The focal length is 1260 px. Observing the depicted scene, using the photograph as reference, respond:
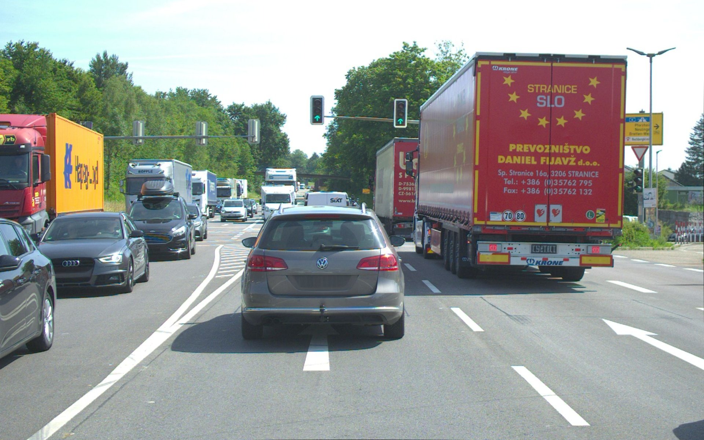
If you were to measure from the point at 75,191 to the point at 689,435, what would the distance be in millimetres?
29703

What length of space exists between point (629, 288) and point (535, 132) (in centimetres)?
358

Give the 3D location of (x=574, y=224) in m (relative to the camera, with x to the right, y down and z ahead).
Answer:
(3.73, 0.15, 20.90)

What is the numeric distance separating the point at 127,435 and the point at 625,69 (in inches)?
570

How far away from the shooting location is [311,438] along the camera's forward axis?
8117 mm

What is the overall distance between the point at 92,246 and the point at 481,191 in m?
6.71

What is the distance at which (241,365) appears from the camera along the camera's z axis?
38.4ft

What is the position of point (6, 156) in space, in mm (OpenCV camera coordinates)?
(-9188, -1559, 33607)

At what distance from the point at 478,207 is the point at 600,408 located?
495 inches

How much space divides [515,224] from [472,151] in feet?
9.22

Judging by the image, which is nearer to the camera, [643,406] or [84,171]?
[643,406]

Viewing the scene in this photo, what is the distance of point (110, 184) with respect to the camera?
45128 millimetres

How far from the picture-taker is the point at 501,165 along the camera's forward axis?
823 inches

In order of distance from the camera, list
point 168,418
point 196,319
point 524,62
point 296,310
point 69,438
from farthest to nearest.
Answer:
point 524,62, point 196,319, point 296,310, point 168,418, point 69,438

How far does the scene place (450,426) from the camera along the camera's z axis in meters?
8.67

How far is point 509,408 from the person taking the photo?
926 centimetres

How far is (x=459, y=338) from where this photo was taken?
548 inches

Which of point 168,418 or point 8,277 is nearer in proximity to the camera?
point 168,418

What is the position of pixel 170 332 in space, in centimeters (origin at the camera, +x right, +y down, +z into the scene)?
(-212, 137, 1485)

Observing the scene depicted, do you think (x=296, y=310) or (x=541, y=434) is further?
(x=296, y=310)

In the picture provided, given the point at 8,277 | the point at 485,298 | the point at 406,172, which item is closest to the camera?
the point at 8,277

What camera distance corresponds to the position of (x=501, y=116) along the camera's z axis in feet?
68.6

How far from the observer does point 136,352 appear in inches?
505
